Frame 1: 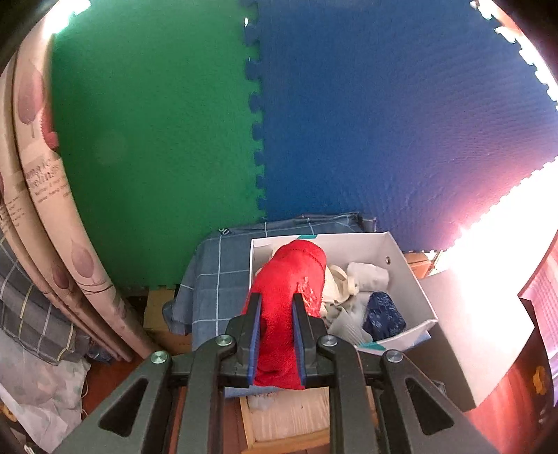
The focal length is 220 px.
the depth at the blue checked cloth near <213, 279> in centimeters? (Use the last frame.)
46.9 centimeters.
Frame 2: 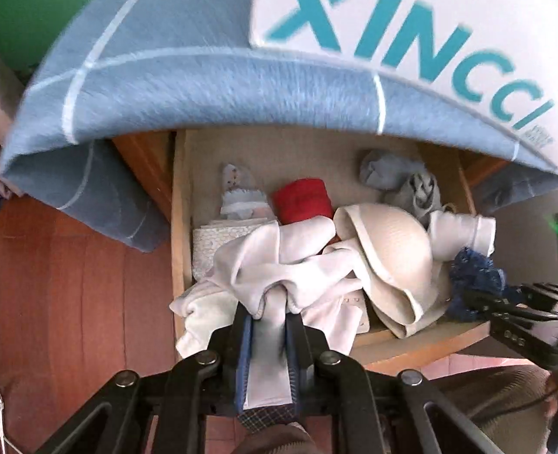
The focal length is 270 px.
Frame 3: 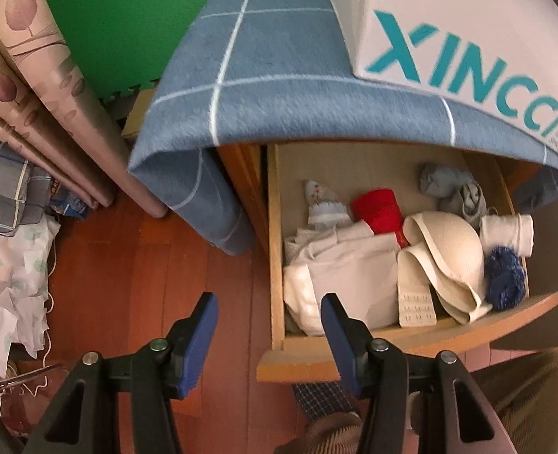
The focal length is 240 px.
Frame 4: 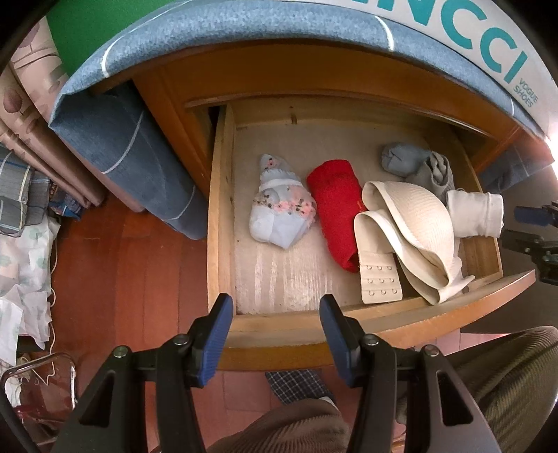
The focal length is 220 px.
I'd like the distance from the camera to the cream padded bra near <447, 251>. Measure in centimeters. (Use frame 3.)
23.6 centimeters.
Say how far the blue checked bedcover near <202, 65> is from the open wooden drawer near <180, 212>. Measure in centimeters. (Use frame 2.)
17.9 centimeters.
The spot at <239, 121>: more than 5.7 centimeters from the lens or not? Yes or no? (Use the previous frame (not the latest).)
Yes.
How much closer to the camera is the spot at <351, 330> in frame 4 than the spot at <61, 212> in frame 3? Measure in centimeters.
52.1 centimeters.
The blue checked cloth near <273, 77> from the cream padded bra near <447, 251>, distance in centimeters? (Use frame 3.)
25.9 centimeters.
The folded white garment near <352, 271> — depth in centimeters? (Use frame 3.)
25.6 centimeters.
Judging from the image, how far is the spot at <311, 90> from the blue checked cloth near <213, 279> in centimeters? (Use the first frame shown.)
46.7 centimeters.
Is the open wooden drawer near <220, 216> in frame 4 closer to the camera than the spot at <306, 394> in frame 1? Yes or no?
Yes.
